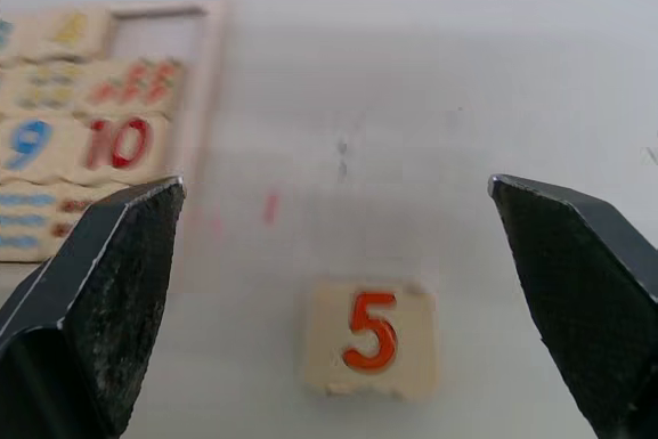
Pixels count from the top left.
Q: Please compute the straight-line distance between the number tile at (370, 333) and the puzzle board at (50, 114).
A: My estimate is 0.139 meters.
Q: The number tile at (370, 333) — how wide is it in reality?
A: About 0.035 meters.
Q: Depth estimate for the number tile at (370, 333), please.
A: Approximately 0.121 meters.
